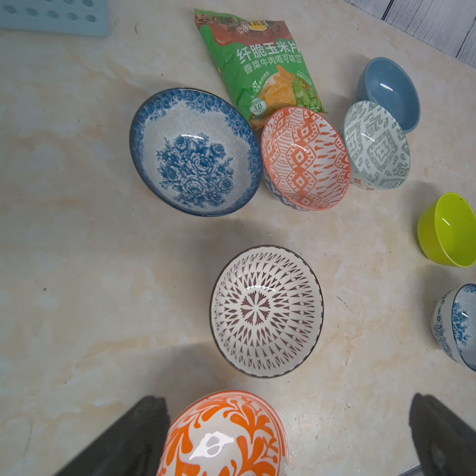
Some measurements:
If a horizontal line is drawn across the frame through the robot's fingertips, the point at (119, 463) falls below it.
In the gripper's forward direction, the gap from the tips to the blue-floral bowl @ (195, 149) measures 24.9 centimeters.
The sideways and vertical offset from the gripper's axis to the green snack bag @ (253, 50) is 2.8 centimeters to the left and 14.0 centimeters up.
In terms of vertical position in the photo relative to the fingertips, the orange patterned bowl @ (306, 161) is further up.
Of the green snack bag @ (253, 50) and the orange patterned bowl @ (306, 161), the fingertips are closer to the orange patterned bowl.
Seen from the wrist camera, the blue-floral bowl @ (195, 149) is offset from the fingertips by 9.1 centimeters to the left.
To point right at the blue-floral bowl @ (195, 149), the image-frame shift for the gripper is up.
